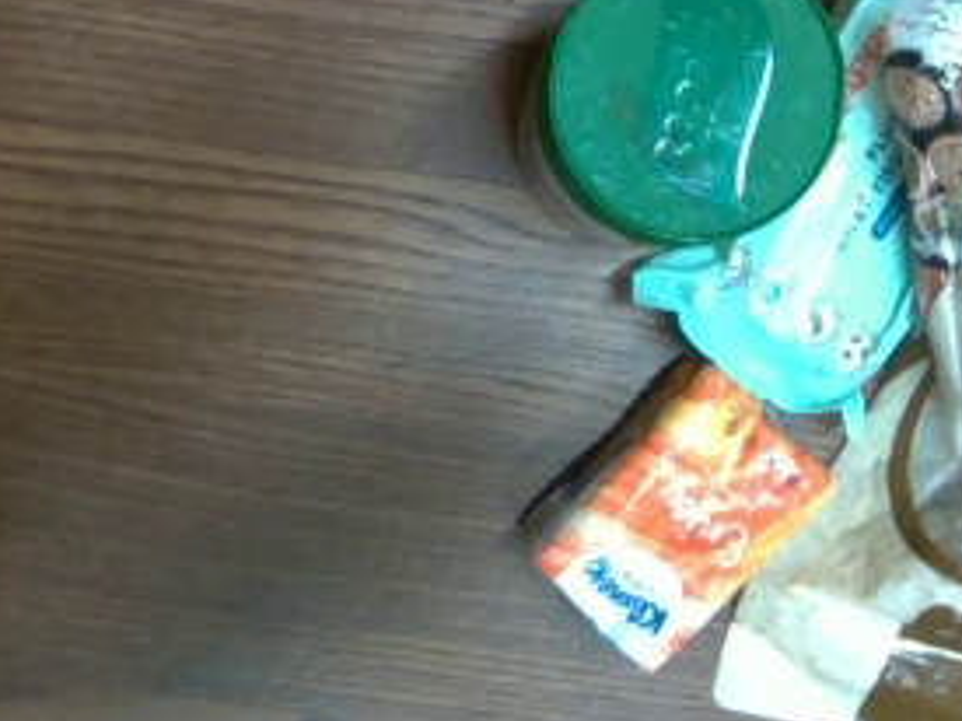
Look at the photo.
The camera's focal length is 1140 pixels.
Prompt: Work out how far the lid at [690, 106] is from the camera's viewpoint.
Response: About 9.5 in

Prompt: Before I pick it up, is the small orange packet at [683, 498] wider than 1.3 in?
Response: Yes

